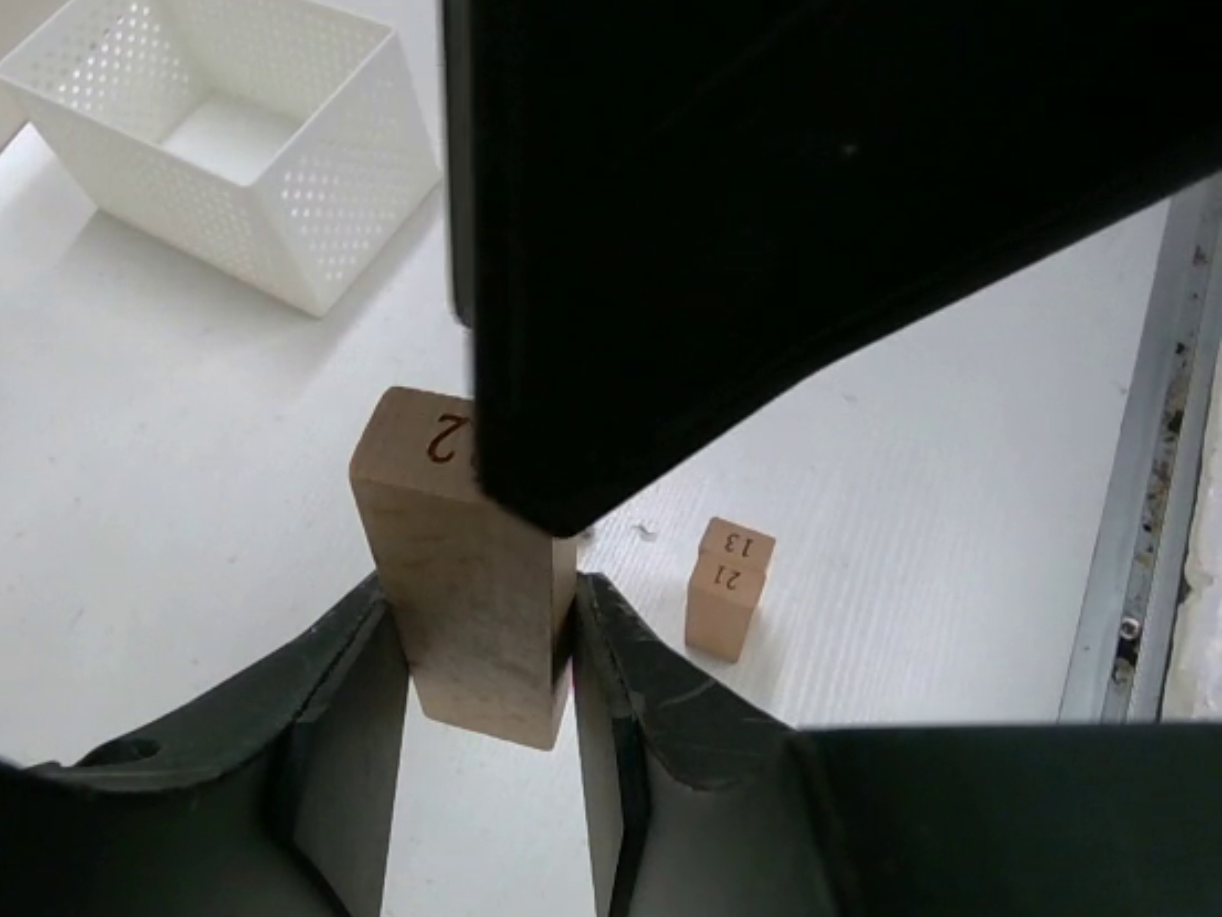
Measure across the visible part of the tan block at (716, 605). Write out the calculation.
Actual span: about 2.3 cm
Opposite edges: (688, 596), (749, 617)
Apparent span = sqrt((749 - 688)^2 + (617 - 596)^2) = 65 px
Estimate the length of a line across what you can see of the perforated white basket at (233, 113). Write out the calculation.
Actual span: about 22.6 cm
Opposite edges: (50, 21), (414, 203)
Apparent span = sqrt((414 - 50)^2 + (203 - 21)^2) = 407 px
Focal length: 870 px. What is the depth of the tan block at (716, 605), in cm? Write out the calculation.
Depth = focal length * actual span / apparent span = 870 * 2.3 / 65 = 30.8 cm
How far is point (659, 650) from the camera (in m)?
0.104
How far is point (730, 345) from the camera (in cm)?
7.2
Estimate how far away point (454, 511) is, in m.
0.096
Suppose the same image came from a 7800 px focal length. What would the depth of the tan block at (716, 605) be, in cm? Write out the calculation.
Depth = focal length * actual span / apparent span = 7800 * 2.3 / 65 = 276.0 cm
